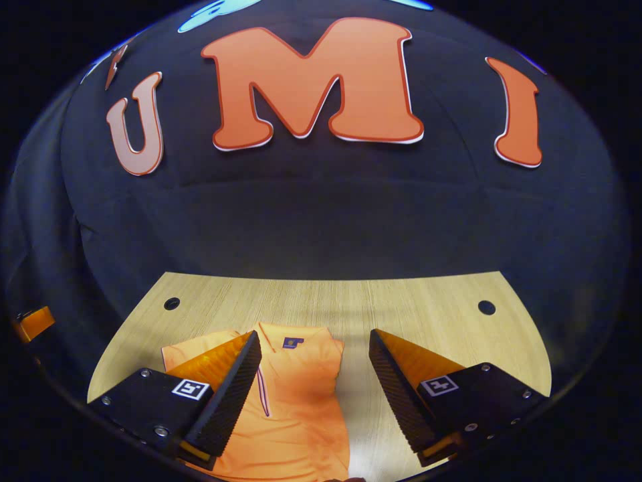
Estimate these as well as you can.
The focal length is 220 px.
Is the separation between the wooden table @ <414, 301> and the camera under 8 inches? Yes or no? No.
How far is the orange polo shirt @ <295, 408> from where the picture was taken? 9.1 inches, roughly.
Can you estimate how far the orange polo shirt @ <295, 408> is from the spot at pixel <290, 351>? ~5.0 inches
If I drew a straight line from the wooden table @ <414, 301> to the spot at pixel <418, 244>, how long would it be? I'd say 6.0 inches.
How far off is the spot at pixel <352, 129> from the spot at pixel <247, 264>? That's roughly 17.1 inches.
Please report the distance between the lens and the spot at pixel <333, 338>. Maybe 15.2 inches.
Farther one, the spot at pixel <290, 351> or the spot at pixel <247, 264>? The farther one is the spot at pixel <247, 264>.
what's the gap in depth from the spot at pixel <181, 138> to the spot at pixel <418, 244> The spot at pixel <418, 244> is 5.2 inches farther back.
